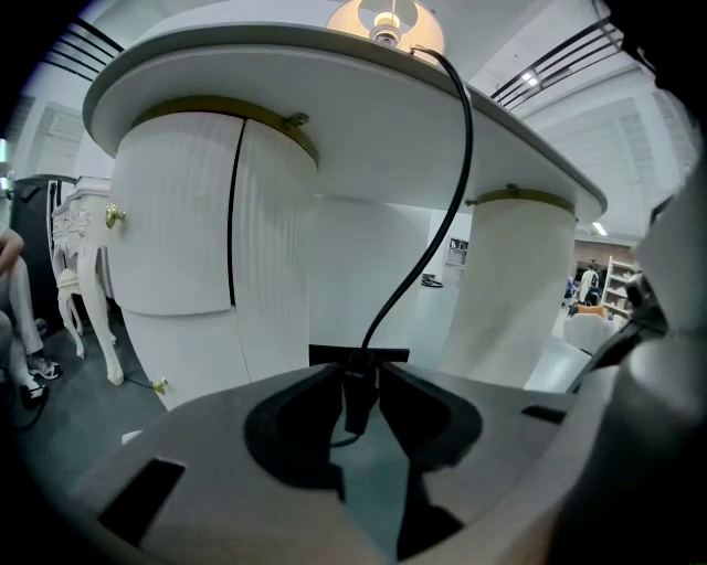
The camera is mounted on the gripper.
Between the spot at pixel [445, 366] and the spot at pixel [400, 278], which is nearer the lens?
the spot at pixel [445, 366]
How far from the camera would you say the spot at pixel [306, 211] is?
27.2 cm
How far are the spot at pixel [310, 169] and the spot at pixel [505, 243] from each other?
41.2 cm
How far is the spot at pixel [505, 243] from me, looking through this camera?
28.1 cm
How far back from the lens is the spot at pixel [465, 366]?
36.7 cm
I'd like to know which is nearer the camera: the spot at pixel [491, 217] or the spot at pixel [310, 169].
the spot at pixel [310, 169]
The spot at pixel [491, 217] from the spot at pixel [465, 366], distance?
37.8 cm
